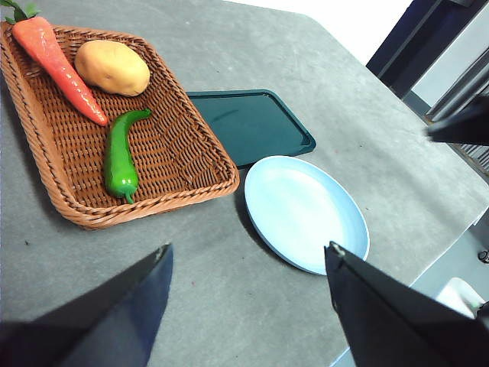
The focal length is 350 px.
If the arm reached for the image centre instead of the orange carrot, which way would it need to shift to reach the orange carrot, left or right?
left
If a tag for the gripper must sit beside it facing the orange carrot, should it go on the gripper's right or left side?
left
